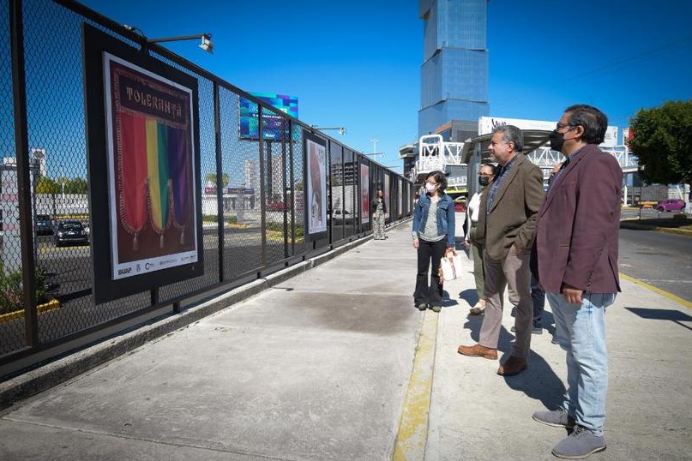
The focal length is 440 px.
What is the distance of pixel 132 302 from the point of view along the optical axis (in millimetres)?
6504

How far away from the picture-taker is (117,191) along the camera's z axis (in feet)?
12.3

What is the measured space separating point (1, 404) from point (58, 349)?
2.12 feet

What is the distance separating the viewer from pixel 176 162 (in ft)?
15.0

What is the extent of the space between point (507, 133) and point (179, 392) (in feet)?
10.5

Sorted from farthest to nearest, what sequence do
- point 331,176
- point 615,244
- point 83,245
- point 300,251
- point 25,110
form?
point 331,176 → point 300,251 → point 83,245 → point 25,110 → point 615,244

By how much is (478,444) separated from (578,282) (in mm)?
1084

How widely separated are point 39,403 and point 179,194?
7.66 feet

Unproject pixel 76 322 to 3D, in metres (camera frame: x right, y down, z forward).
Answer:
(-3.09, 1.06, 5.02)

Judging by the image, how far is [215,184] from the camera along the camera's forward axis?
551 centimetres

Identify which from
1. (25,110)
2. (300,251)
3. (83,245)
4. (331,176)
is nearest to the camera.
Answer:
(25,110)

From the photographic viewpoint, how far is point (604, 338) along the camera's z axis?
7.89 ft

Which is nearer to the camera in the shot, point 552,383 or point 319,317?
point 552,383

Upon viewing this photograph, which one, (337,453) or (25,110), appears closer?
(337,453)

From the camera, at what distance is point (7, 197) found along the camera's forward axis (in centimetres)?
328

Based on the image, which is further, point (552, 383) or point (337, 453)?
point (552, 383)

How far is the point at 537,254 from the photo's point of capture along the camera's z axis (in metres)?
2.67

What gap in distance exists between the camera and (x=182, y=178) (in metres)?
4.70

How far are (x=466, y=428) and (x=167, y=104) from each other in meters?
3.97

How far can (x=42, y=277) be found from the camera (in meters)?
5.10

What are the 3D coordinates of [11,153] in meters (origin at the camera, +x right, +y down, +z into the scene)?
(-2.29, -0.52, 2.99)

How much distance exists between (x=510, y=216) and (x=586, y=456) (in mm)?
1759

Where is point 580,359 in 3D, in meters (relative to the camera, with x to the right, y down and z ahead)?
(1.30, 0.71, 2.43)
